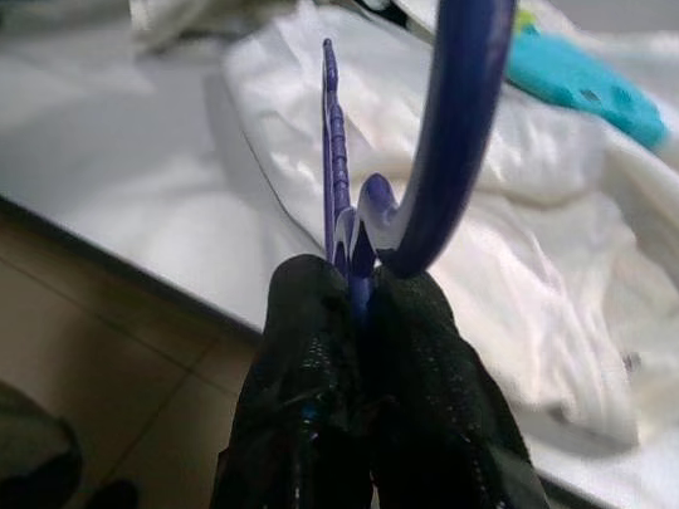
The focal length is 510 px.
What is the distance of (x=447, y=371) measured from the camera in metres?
0.063

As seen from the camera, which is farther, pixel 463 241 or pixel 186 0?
pixel 186 0

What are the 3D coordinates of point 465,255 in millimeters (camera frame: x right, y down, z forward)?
(54, 1, 221)

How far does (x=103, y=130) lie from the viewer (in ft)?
0.919

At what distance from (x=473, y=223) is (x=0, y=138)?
0.249 metres

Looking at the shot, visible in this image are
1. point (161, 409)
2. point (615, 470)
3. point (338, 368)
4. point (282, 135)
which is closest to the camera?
point (338, 368)

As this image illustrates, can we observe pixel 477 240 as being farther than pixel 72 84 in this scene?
No

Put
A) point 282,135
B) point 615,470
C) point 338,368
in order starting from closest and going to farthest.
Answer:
1. point 338,368
2. point 615,470
3. point 282,135

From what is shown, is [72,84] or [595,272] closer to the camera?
[595,272]

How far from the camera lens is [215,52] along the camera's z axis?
0.346m

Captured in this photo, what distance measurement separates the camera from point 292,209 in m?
0.258

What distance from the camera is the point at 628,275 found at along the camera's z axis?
0.792 ft

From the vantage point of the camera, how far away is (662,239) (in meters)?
0.233

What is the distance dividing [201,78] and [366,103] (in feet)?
0.416

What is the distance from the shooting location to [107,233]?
0.235m

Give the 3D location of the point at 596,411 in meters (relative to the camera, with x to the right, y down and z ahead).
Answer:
(0.101, 0.062, 0.204)

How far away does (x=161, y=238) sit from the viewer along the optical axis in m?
0.238

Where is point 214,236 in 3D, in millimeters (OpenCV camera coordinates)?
(-61, -8, 244)

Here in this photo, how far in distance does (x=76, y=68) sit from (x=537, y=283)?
0.299 meters

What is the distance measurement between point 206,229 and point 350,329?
0.610 feet

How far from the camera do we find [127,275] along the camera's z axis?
0.228 metres

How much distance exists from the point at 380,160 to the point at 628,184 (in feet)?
0.365

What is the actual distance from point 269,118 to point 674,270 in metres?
0.214
